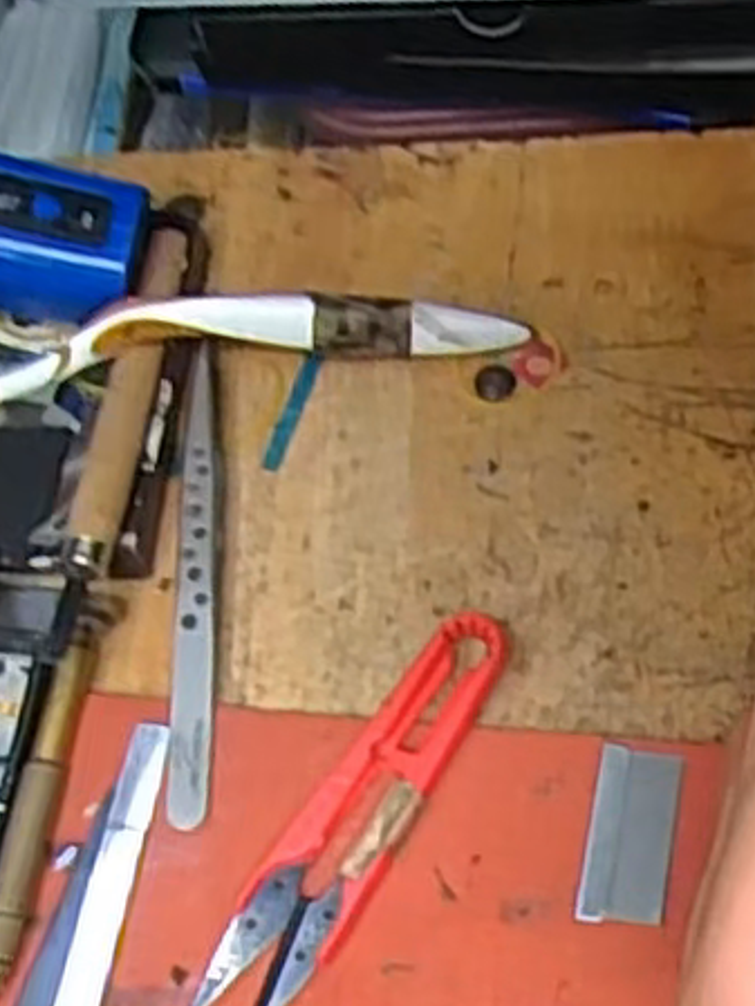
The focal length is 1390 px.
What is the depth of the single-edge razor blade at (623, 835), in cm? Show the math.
Edges: (644, 748), (617, 923)
Real size across the line of sight: about 3.8 cm
Size in the image = sqrt((644 - 617)^2 + (923 - 748)^2) = 177 px
Distance from the camera = focal length * real size / size in the image = 1390 * 3.8 / 177 = 29.8 cm
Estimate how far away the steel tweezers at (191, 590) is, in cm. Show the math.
Edges: (203, 344), (187, 832)
Real size across the line of sight: about 11.4 cm
Size in the image = sqrt((203 - 187)^2 + (832 - 344)^2) = 488 px
Distance from the camera = focal length * real size / size in the image = 1390 * 11.4 / 488 = 32.5 cm
